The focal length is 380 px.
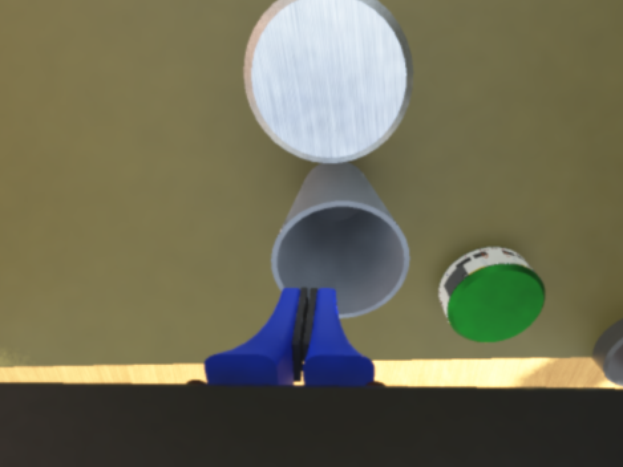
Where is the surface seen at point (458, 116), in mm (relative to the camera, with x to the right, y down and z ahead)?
(110, -88, 268)

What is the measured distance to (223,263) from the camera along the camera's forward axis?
1.103 feet

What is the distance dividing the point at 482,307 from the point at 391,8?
0.24 metres

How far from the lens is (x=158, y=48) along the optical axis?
25.7 centimetres

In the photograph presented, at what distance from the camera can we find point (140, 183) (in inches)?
11.96

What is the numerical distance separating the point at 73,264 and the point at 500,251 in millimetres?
362

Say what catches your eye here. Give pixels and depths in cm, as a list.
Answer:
- can (328,73): 15.8 cm
- cup (342,242): 28.4 cm

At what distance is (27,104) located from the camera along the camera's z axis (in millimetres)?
279

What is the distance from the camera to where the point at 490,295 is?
302mm

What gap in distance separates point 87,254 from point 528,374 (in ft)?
4.63

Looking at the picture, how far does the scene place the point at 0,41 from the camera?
0.26 meters

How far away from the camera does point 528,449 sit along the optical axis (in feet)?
0.18

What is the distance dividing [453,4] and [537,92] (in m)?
0.09

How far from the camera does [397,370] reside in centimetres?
127.0

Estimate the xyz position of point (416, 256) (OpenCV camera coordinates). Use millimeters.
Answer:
(94, 20, 327)
